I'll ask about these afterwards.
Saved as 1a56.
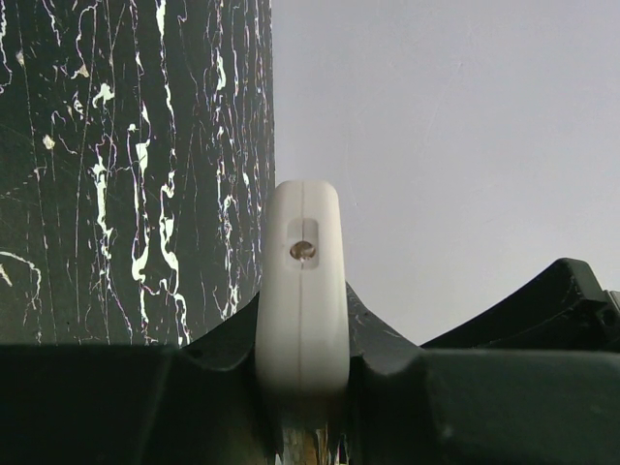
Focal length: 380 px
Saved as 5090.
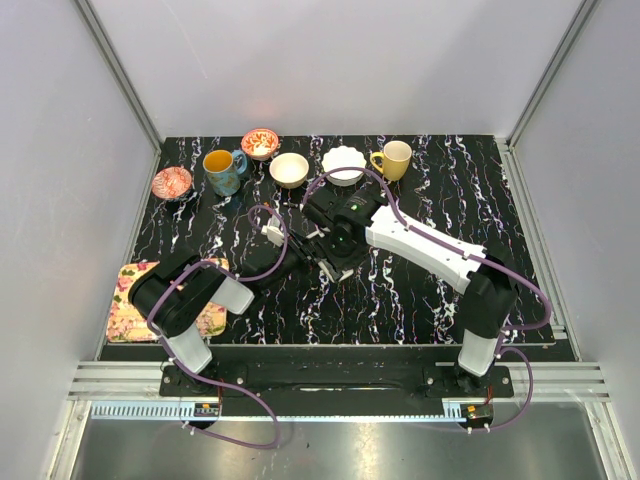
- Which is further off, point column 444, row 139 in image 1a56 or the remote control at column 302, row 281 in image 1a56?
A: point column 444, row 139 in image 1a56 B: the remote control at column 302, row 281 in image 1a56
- A
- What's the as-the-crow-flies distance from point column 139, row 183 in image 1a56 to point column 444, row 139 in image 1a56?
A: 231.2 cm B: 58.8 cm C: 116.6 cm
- B
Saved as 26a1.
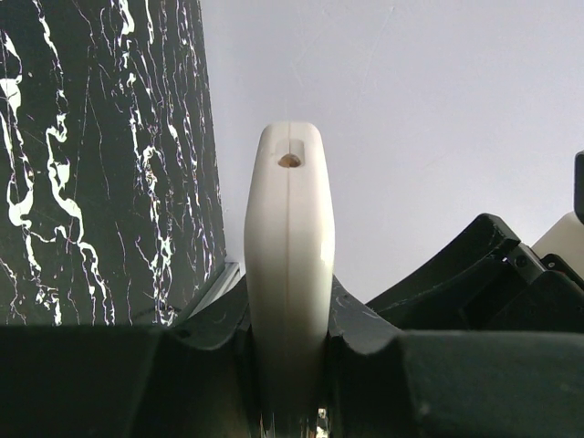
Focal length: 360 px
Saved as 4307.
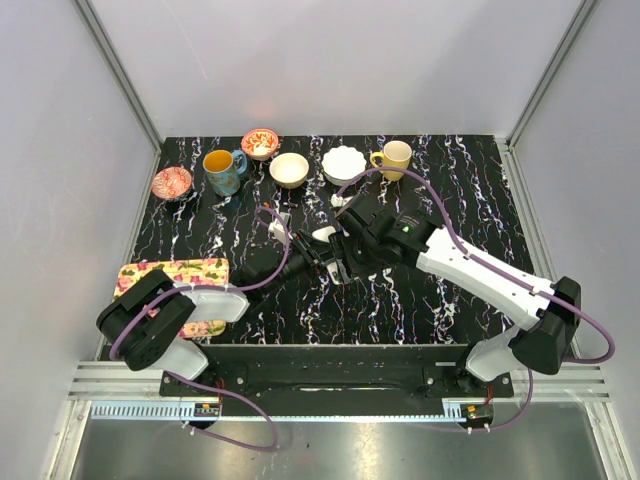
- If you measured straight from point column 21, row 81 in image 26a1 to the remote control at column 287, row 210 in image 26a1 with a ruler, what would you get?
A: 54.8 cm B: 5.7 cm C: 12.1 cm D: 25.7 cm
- D
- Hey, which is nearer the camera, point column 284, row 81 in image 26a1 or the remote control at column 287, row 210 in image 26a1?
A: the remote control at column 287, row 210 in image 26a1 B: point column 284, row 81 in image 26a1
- A
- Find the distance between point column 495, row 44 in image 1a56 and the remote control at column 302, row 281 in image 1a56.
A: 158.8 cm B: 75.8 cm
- B
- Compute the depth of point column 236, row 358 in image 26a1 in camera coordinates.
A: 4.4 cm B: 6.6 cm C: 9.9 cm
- B
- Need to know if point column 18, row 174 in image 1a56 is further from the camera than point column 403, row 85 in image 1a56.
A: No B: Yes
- A
